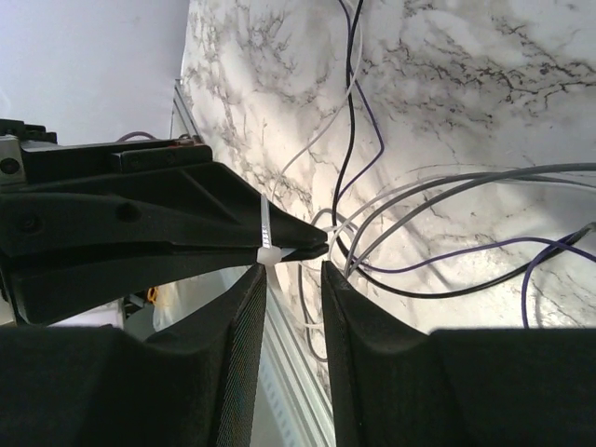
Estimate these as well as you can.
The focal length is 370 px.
the surface at (x=277, y=53) depth = 35.6 centimeters
the surface at (x=520, y=61)-to-surface at (x=409, y=171) depth gap = 6.0 centimeters
the surface at (x=128, y=88) distance from lens = 71.8 centimeters
the surface at (x=36, y=64) depth (from camera) = 63.2 centimeters
the surface at (x=565, y=47) depth estimate = 14.4 centimeters
